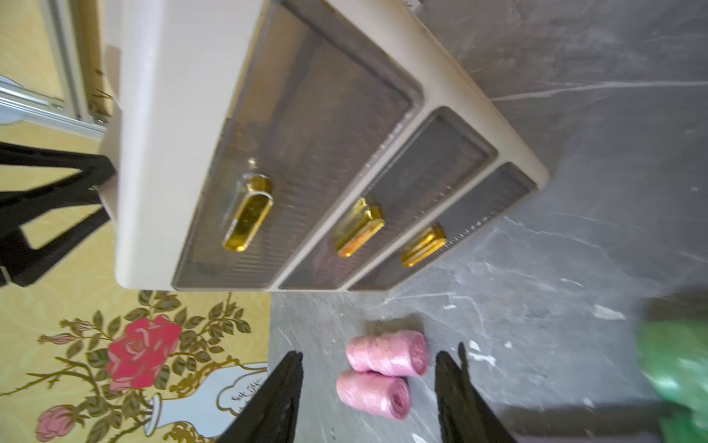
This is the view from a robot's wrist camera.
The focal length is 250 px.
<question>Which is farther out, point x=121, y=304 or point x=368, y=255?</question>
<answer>point x=121, y=304</answer>
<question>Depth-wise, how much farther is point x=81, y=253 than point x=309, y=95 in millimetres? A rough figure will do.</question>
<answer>377</answer>
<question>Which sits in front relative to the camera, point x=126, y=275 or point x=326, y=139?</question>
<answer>point x=326, y=139</answer>
